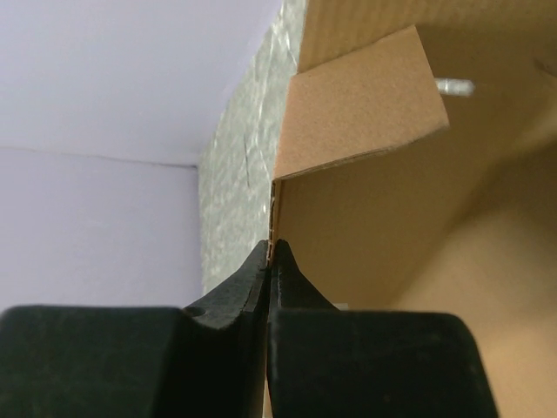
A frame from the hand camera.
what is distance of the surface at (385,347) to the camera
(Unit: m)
Roughly 0.031 meters from the viewpoint.
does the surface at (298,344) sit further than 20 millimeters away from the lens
yes
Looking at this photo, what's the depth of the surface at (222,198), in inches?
The surface at (222,198) sits about 25.3 inches away.
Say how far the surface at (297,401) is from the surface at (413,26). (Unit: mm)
They're about 97 millimeters apart.
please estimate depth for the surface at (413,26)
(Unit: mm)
Depth: 92 millimeters.
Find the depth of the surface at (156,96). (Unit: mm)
644 millimeters or so.
